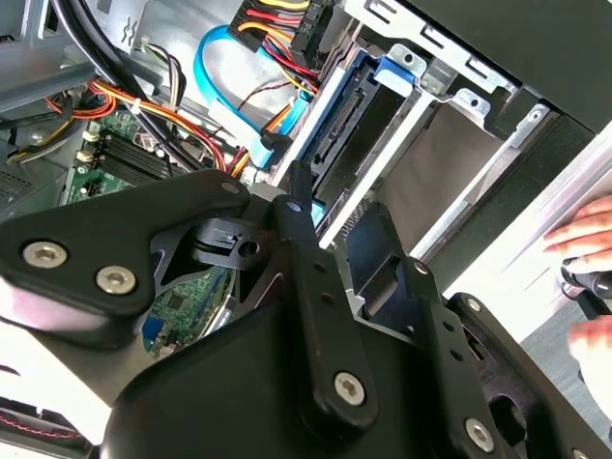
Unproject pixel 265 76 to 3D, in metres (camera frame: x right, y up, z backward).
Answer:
(-0.033, 0.125, -0.311)

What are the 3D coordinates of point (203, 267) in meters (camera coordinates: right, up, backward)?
(-0.030, -0.011, -0.113)

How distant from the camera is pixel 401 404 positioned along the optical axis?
0.076 meters

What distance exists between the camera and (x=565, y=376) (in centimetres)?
175.0

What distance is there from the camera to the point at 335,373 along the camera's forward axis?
0.217 feet

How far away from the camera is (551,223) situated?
0.376 meters

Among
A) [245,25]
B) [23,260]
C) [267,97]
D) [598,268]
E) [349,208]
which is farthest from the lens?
[598,268]

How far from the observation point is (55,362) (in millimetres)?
61

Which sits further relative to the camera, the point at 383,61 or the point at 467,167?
the point at 467,167

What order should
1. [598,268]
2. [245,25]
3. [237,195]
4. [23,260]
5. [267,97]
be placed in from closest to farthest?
[23,260] → [237,195] → [245,25] → [267,97] → [598,268]

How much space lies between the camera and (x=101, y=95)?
0.297 metres

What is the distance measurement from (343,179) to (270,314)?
0.401 feet

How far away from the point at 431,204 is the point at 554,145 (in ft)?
0.298

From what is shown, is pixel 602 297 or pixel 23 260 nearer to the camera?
pixel 23 260

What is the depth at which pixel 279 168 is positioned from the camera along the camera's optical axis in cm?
19.7

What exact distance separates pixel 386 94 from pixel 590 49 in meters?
0.076

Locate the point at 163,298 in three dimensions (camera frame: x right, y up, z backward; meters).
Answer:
(-0.154, -0.075, -0.414)

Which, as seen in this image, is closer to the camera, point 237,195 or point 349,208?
point 237,195

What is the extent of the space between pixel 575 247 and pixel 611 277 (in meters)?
0.038

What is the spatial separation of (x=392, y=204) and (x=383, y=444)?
255 millimetres

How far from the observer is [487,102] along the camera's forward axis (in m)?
0.163

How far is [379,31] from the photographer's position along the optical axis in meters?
0.144

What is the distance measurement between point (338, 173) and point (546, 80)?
94 millimetres
